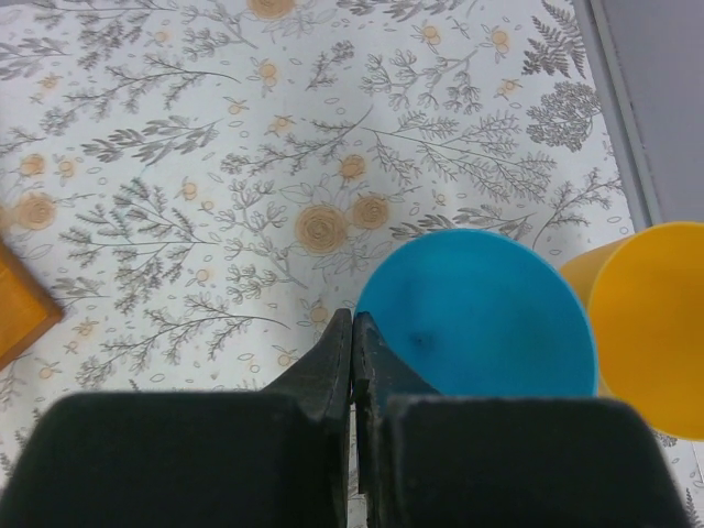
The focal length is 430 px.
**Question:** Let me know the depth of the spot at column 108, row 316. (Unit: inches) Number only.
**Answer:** 12.7

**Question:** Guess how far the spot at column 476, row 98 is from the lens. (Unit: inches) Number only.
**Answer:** 13.8

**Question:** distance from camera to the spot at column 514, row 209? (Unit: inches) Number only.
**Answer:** 13.4

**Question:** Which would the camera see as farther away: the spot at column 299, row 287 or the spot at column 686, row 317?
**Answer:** spot at column 299, row 287

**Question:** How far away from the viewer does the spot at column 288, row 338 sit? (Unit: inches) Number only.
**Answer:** 12.7

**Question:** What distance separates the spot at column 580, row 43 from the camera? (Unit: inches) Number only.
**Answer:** 14.2

